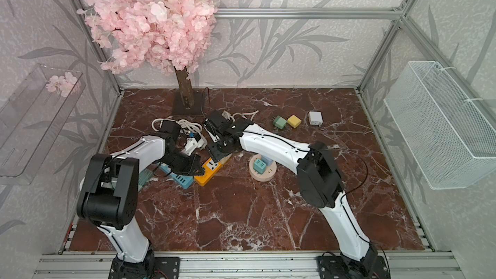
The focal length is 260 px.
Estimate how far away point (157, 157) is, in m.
0.666
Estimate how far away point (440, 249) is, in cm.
82.4
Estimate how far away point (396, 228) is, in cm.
83.1
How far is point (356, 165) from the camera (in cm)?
97.3
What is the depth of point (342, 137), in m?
1.061
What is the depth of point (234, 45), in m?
1.101
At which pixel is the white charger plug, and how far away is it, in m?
(315, 118), 1.093 m
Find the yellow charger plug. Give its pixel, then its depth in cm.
(293, 120), 109.3 cm
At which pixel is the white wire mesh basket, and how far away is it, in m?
(453, 150), 0.629 m
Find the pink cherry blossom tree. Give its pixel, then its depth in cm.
(158, 10), 59.6 cm
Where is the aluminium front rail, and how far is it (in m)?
(408, 269), 0.765 m
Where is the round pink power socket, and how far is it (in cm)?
(260, 171), 90.6 cm
